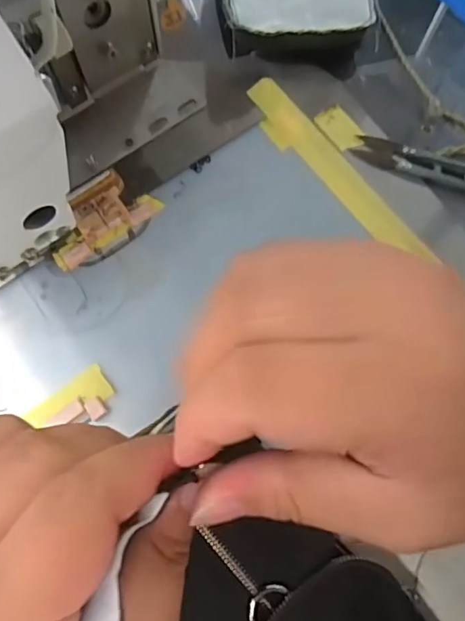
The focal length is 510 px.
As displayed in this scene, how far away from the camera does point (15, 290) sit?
0.355 metres

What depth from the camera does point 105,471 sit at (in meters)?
0.147

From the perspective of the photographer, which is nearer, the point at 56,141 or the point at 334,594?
the point at 56,141

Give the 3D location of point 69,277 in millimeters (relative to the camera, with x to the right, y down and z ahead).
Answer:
(-117, -24, 358)

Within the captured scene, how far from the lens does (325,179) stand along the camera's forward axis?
38.1 cm

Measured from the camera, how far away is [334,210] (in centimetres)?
37.2

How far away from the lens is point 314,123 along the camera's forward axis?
39.4 centimetres

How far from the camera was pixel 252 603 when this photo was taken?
0.307m

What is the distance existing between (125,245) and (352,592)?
258 mm

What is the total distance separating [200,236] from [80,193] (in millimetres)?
89

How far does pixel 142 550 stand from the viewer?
16.0cm

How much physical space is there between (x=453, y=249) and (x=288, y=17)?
22.7 centimetres

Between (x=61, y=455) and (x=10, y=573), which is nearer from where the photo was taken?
(x=10, y=573)

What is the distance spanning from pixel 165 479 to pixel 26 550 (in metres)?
0.042

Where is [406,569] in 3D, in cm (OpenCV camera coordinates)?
(10.8, 16.0, 33.5)

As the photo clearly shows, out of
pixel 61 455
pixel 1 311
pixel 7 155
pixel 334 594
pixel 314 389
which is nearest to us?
pixel 314 389

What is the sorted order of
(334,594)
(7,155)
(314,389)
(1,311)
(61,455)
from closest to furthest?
(314,389)
(61,455)
(7,155)
(334,594)
(1,311)

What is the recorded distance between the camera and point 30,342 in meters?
0.345

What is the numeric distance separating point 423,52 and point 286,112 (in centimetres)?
16.9

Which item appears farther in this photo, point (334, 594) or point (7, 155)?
point (334, 594)

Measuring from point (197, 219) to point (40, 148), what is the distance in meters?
0.174

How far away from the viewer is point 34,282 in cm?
35.7

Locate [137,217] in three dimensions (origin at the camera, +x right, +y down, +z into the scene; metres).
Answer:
(-0.071, -0.069, 0.370)
